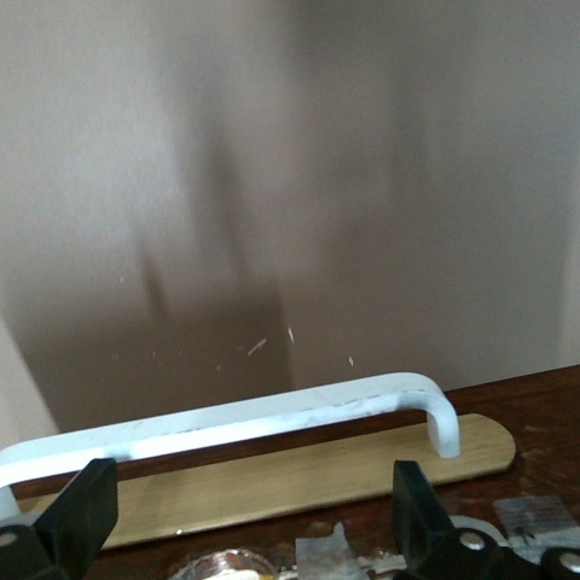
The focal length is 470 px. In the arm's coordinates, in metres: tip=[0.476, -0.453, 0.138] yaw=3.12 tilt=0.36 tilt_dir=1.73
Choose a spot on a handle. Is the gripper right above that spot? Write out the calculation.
Handle: pixel (222, 424)
Going straight down, the gripper lands at: (251, 295)
Offset right in the picture ≈ -0.010 m
Offset up in the picture ≈ 0.015 m (measured in the arm's xy plane; from this camera angle, the point appears below the landing spot)
Picture right, in the arm's axes = (cos(yaw), sin(yaw)) = (cos(3.12), sin(3.12)) = (-1.000, 0.022)
Picture up, in the arm's axes = (-sin(yaw), cos(yaw)) = (-0.022, -1.000)
Move = offset right · picture right + offset up · picture up = -0.010 · (-1.000, 0.022) + 0.015 · (-0.022, -1.000) = (0.010, -0.015) m
Target = tip + move = (0.476, -0.453) + (0.010, -0.015) = (0.486, -0.468) m
Length of the move = √(0.010² + (-0.015)²) = 0.018 m
Lined up (within 0.02 m)? 0.018 < 0.02, so yes
